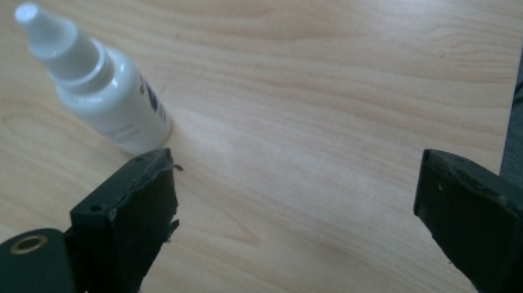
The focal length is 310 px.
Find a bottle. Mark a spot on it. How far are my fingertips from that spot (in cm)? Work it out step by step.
Where the fingertips would meet: at (294, 165), depth ≈ 11.2 cm
Bottle: at (101, 85), depth ≈ 10.8 cm
Forward = object depth − fingertip depth = 10.8 − 11.2 = -0.4 cm
Right of the fingertips ≈ -6.9 cm
Down from the fingertips ≈ -2.9 cm
Total distance = √(forward² + right² + down²) = √((-0.4)² + (-6.9)² + (-2.9)²) = 7.5 cm
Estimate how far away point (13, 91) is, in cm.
17.1
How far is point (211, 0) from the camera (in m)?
0.191
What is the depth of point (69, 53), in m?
0.094
